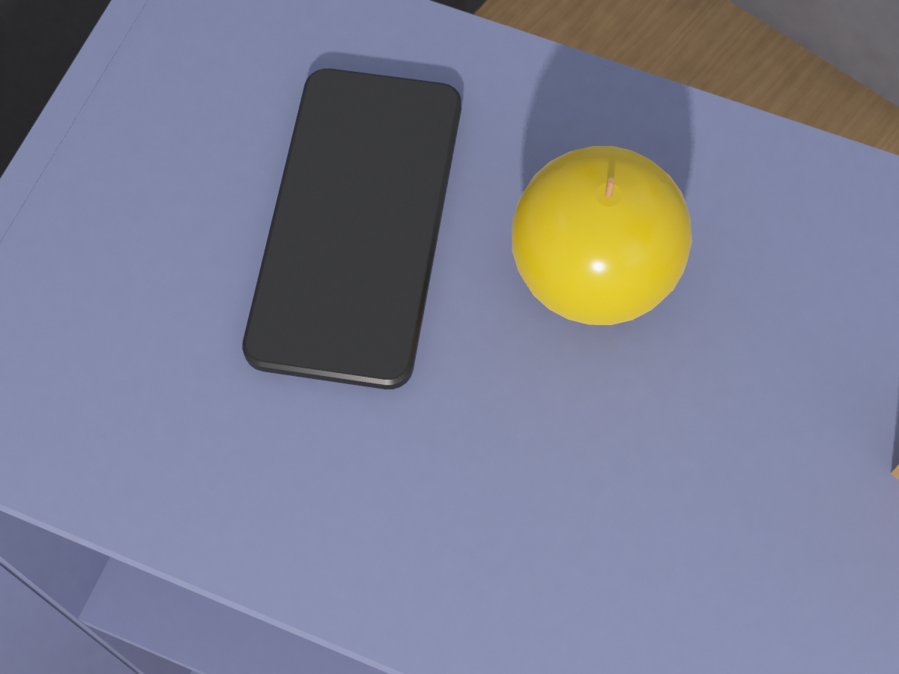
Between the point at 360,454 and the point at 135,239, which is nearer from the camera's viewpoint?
the point at 360,454

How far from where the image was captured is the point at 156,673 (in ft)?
3.312

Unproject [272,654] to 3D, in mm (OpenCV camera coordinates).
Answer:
(-104, 186, 803)

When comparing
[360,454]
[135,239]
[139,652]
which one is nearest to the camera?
[360,454]

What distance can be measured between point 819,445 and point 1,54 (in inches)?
32.20

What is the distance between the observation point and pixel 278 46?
23.84 inches

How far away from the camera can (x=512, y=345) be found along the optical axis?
546mm

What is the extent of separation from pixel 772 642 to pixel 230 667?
15.68 inches

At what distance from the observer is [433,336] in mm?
548

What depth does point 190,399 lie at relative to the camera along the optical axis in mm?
539

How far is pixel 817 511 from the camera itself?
0.518m

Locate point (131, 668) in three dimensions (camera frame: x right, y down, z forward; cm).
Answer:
(-22.9, 23.9, 98.5)

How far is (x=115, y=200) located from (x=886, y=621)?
0.349 metres

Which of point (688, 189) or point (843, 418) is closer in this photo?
point (843, 418)

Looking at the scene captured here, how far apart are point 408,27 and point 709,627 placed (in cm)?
29.1

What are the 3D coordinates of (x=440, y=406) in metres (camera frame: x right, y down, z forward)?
(-0.004, 0.027, 0.536)

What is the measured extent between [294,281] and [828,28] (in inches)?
36.08

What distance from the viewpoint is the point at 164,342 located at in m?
0.549

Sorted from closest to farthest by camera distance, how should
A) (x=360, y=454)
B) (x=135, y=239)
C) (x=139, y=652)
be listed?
(x=360, y=454) → (x=135, y=239) → (x=139, y=652)

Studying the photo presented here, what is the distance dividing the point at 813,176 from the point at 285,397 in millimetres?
239

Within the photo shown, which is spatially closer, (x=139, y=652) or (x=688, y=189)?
(x=688, y=189)

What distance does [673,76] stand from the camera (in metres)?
1.347

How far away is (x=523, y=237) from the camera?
0.515 metres
